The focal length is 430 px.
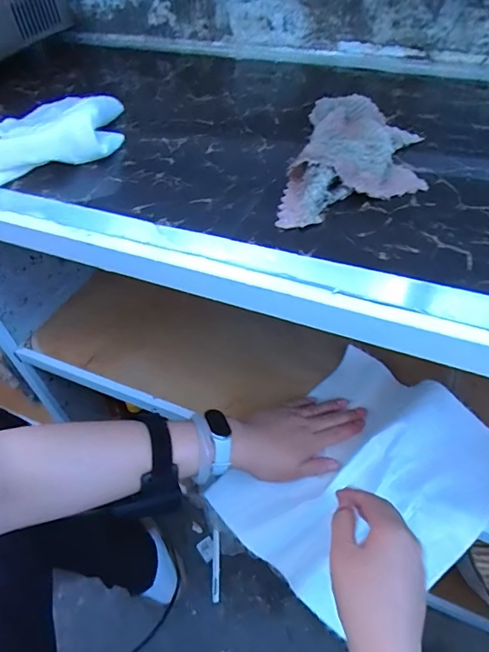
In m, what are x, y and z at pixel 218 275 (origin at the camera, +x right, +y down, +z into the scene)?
(-0.017, -0.032, 0.272)

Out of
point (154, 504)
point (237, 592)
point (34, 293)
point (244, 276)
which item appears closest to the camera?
point (244, 276)

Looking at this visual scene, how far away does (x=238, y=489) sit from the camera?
0.49 meters

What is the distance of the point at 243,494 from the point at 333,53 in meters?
0.53

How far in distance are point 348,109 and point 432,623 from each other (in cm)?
79.4

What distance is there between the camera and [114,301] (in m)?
0.66

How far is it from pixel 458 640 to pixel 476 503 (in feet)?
1.38

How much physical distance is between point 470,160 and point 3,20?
1.779ft

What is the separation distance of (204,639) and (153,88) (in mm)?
841

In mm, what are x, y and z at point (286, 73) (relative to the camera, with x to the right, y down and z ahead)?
(49, -296, 503)

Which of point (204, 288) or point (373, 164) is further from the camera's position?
point (373, 164)

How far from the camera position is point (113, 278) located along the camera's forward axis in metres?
0.68

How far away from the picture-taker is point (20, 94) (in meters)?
0.48

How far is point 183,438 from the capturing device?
41.4 cm

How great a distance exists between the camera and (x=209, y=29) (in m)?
0.54

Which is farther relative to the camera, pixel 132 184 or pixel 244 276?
pixel 132 184

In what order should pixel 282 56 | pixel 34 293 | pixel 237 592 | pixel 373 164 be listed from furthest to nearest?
pixel 237 592 → pixel 34 293 → pixel 282 56 → pixel 373 164

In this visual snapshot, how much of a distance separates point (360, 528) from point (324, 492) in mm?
127

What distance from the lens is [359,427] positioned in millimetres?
511

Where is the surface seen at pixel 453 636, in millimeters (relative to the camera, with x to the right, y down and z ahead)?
(341, 507, 703)

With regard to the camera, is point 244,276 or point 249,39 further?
point 249,39

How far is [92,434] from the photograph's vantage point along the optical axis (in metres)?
0.37

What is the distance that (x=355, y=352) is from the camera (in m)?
0.57
